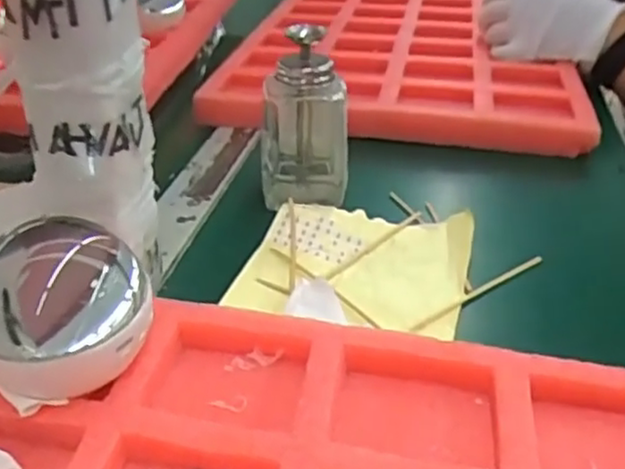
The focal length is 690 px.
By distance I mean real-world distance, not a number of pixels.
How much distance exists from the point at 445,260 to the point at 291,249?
9.4 cm

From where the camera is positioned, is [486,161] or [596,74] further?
[596,74]

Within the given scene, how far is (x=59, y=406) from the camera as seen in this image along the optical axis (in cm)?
27.9

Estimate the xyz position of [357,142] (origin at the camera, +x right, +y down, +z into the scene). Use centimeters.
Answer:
(3.7, -7.8, 57.9)

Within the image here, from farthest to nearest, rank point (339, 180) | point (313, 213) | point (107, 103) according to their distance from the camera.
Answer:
point (339, 180) > point (313, 213) > point (107, 103)

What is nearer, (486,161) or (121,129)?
(121,129)

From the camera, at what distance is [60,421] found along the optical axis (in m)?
0.275

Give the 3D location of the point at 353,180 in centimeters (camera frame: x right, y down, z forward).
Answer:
(3.3, -4.3, 55.2)

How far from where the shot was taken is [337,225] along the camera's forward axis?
0.440 m

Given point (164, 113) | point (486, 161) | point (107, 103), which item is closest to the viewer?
point (107, 103)

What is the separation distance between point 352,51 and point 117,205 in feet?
1.459

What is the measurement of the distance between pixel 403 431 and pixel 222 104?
0.377 metres

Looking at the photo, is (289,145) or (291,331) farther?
(289,145)

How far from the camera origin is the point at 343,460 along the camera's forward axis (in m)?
0.264

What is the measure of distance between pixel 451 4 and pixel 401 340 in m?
0.673

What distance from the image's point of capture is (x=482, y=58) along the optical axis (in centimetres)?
67.7

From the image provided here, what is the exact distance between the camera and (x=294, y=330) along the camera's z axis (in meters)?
0.322

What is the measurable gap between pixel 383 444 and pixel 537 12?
1.769 ft

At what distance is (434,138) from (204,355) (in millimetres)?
314

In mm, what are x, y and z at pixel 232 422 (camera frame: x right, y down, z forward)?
(-33, 76, 279)

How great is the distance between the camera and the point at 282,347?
32.1 centimetres

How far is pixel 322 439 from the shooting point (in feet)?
0.885

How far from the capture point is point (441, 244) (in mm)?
439
